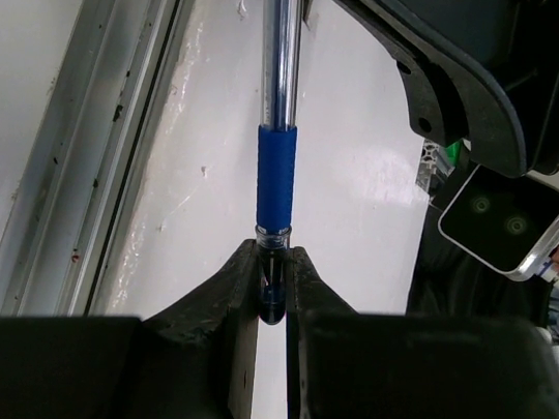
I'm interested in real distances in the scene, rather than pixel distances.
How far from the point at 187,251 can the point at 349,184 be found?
0.259 m

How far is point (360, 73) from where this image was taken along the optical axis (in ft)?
1.599

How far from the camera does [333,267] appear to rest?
49.8cm

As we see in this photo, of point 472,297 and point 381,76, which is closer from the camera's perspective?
point 381,76

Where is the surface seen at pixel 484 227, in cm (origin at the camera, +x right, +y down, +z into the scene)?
(9.4, 0.8, 18.3)

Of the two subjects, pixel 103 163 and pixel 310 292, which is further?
pixel 103 163

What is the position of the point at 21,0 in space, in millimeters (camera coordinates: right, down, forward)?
(-128, -104, 203)

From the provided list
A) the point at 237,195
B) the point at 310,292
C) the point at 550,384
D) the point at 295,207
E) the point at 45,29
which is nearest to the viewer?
the point at 550,384

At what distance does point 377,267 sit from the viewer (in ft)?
1.994

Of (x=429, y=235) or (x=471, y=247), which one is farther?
(x=429, y=235)

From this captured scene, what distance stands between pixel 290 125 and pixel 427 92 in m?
0.066

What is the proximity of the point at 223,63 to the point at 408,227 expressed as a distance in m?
0.490

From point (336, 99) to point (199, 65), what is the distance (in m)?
0.206

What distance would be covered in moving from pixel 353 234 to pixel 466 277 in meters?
0.431

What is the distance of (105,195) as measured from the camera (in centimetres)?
26.6

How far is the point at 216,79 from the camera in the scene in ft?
0.993

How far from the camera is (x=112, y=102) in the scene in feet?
0.840

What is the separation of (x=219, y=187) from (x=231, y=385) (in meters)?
0.245

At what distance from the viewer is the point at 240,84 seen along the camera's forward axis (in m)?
0.323

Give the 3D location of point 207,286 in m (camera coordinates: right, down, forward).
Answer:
(-0.018, 0.019, 0.100)

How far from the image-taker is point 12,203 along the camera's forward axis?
0.213m

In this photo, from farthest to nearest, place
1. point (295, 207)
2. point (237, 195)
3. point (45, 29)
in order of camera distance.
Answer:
point (295, 207), point (237, 195), point (45, 29)

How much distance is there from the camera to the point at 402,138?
61.5 cm
